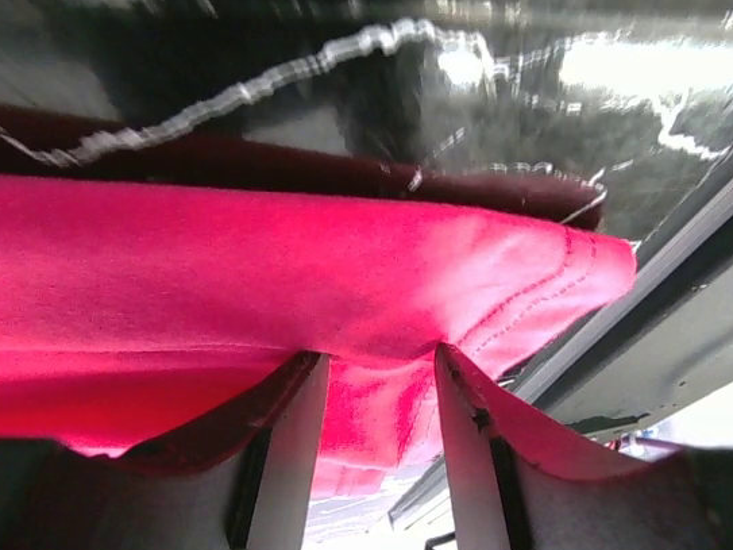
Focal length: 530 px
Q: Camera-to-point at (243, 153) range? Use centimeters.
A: 8.5
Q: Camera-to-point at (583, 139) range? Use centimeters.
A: 10.0
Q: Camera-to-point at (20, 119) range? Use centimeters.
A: 7.2
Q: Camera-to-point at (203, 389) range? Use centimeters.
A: 13.2
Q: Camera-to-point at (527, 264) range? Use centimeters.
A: 11.4
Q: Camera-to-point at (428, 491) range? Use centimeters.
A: 42.6
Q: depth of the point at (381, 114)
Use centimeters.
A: 8.4
